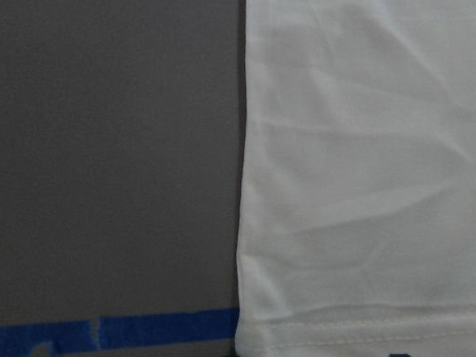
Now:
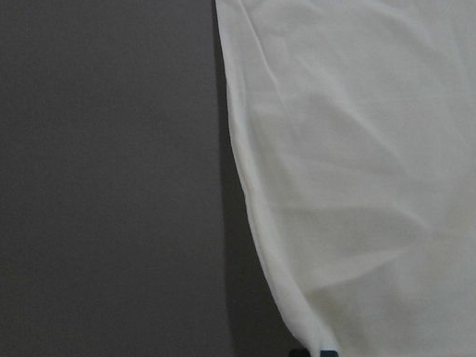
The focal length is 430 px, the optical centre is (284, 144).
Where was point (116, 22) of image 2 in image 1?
out of view
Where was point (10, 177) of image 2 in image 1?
[4, 79]
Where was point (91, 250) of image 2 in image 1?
[95, 165]
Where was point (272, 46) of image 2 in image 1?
out of view
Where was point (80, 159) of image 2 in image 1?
[84, 64]
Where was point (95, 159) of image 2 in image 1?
[101, 65]
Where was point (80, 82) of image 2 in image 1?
out of view
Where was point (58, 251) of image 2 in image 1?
[57, 164]
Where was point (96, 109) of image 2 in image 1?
[103, 9]
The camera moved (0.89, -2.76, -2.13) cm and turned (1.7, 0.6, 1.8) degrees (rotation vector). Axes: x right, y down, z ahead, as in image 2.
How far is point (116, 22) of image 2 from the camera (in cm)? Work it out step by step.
In image 1: out of view, so can't triangulate
Depth by eye ≈ 18.5 cm
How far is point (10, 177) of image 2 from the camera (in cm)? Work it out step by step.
In image 1: (4, 79)
Lens distortion: small
With the camera's turn undone = (4, 79) rotated by (-1.7, -0.6, -1.8) degrees = (-3, 100)
Disparity in y = 100 - 177 = -77 px
Pixels from centre = 100 - 144 = -44 px
Depth = (focal length × move down - pixels from centre × move ahead) / disparity = (430 × (-2.76) - (-44) × (-2.13)) / (-77) = (-1186.8 - 93.72) / (-77) = -1280.52 / (-77) = 16.6 cm
